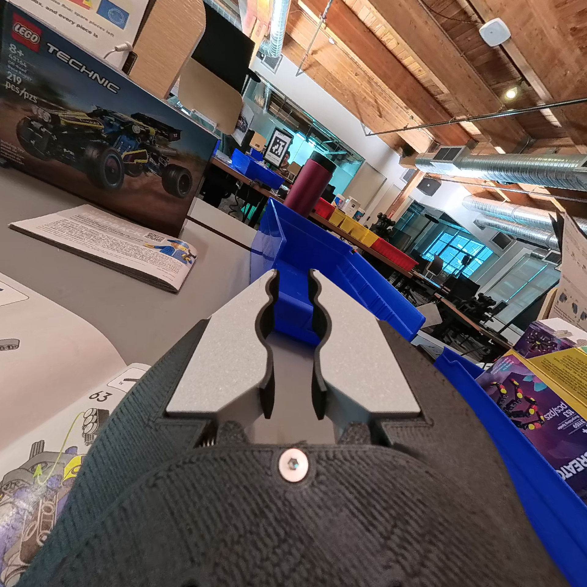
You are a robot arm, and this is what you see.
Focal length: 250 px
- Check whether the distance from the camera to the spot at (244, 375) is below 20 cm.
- yes
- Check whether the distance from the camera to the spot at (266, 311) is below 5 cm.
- no
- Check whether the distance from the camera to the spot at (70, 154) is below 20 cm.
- no
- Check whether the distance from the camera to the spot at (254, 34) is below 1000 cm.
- yes
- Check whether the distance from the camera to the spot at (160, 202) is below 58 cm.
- yes
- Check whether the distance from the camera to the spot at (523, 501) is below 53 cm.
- yes
